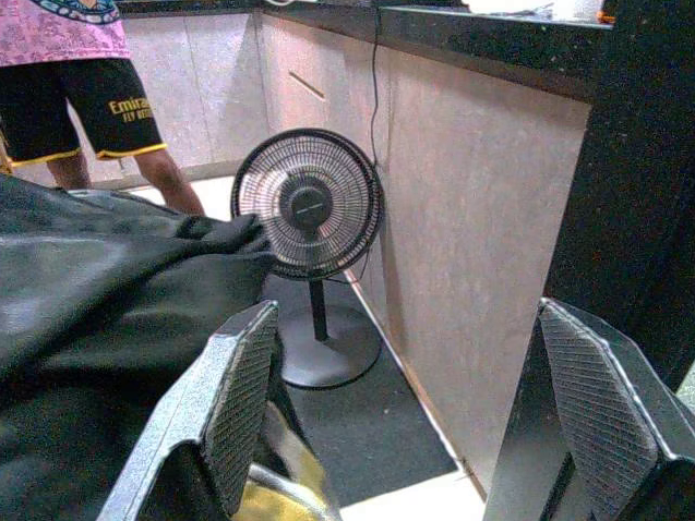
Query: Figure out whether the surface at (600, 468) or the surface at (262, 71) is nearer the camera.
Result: the surface at (600, 468)
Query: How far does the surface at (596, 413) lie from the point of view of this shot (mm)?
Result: about 84 mm
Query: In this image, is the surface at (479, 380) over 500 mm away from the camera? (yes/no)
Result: yes
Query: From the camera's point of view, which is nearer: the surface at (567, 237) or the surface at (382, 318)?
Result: the surface at (567, 237)
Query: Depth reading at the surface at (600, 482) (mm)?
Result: about 80 mm
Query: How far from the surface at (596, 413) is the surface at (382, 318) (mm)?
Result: about 988 mm
